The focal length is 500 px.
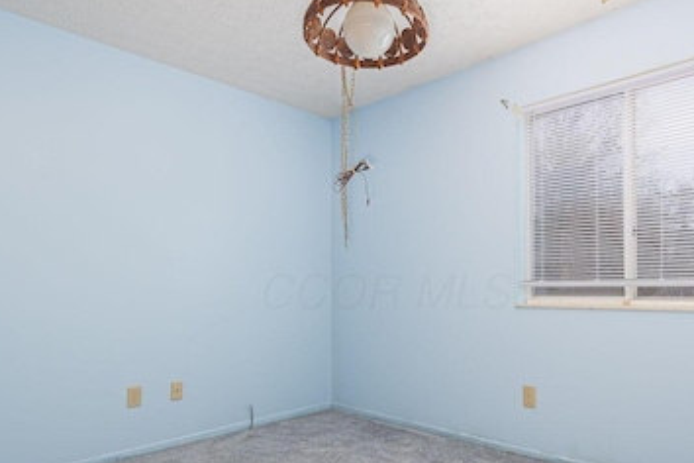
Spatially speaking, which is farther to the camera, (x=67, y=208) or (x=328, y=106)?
(x=328, y=106)

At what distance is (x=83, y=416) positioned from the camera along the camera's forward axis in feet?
8.99

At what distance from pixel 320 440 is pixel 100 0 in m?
2.63

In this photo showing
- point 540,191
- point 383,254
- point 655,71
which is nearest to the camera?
point 655,71

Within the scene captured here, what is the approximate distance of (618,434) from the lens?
2.31 metres

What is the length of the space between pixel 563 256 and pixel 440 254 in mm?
812

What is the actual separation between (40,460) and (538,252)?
113 inches

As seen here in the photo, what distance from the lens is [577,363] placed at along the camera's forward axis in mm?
2523

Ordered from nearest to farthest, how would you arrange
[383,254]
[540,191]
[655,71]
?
[655,71]
[540,191]
[383,254]

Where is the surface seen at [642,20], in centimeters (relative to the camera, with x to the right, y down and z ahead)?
(144, -101, 247)

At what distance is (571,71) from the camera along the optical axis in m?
2.73

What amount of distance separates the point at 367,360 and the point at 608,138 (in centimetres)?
217

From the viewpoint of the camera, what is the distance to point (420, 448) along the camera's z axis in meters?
2.86

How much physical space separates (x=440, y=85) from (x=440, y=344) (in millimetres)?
1702

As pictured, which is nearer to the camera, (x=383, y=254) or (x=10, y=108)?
(x=10, y=108)

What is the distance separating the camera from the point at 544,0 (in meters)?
2.49

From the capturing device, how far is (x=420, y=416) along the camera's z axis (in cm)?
326

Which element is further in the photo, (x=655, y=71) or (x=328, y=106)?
(x=328, y=106)

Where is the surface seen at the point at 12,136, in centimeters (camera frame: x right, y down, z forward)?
(-162, -44, 269)

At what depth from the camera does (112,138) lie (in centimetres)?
303

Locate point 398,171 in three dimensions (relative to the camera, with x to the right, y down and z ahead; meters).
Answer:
(0.39, -0.40, 3.61)

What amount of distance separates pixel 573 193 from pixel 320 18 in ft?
5.39

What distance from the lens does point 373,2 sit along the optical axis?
70.9 inches
